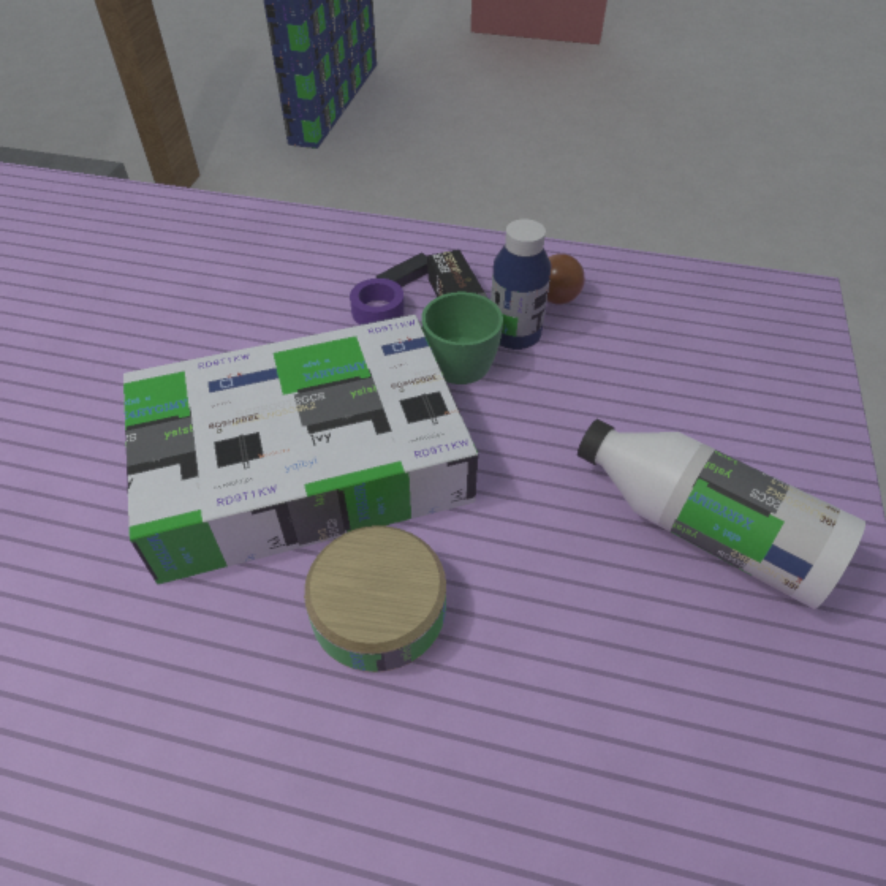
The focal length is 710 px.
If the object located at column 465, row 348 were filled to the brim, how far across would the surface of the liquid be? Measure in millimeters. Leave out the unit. 58
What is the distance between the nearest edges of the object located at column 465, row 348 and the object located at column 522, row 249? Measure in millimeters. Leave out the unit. 8
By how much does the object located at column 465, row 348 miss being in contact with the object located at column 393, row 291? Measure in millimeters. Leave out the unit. 46
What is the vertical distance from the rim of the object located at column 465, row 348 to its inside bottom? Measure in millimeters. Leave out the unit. 41
